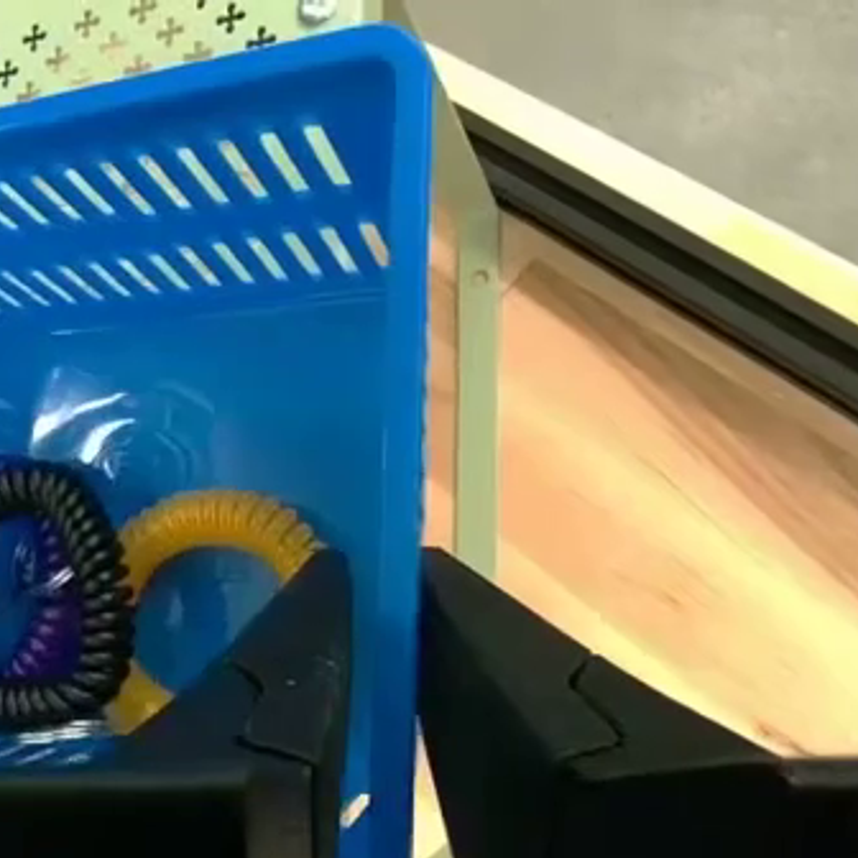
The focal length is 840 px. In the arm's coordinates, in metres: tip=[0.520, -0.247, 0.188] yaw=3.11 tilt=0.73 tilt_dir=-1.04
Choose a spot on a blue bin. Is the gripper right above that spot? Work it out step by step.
Blue bin: pixel (146, 233)
Going straight down, the gripper lands at: (590, 636)
Gap right in the image ≈ -0.048 m
Gap up in the image ≈ 0.066 m
Image right, in the arm's axes = (cos(yaw), sin(yaw)) = (cos(3.11), sin(3.11)) = (-1.000, 0.032)
Image up, in the arm's axes = (-sin(yaw), cos(yaw)) = (-0.032, -1.000)
Move = gap right × image right + gap up × image up = -0.048 × (-1.000, 0.032) + 0.066 × (-0.032, -1.000) = (0.046, -0.068) m
New position = tip + move = (0.520, -0.247) + (0.046, -0.068) = (0.566, -0.315) m
Distance to move = √(0.046² + (-0.068)²) = 0.082 m
Lined up (within 0.02 m)? 0.082 ≥ 0.02, so no
